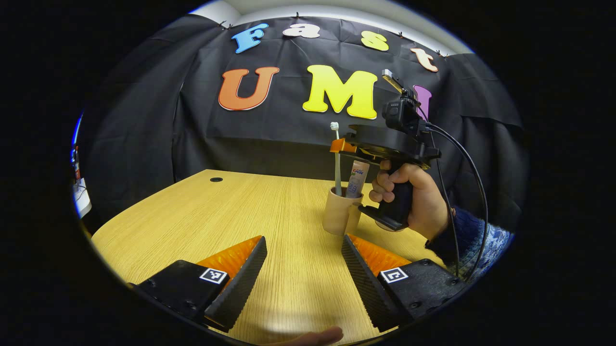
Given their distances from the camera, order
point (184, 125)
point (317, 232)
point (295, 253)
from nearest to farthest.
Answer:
point (295, 253) < point (317, 232) < point (184, 125)

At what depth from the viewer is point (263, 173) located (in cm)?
68.5

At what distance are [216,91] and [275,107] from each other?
34.3cm

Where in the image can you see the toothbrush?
(336, 158)

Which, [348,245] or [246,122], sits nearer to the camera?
[348,245]

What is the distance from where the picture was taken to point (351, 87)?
1.904 feet

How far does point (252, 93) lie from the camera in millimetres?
577

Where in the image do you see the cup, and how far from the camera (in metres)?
[339, 211], 0.282 metres

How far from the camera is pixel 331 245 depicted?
0.256 m

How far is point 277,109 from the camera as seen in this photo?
60.5cm

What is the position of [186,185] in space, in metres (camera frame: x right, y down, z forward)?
(-0.422, 0.030, 0.423)

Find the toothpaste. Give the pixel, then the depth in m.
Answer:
[358,179], 0.279 m

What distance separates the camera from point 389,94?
0.583 meters

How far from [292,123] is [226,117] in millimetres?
315

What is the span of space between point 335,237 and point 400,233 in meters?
0.169

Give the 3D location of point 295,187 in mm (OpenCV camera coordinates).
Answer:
(-39, 41, 559)

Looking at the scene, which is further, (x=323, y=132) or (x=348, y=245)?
(x=323, y=132)

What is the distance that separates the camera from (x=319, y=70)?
1.810 ft

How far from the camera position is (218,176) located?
22.45 inches

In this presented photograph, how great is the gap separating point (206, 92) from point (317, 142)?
0.645 metres
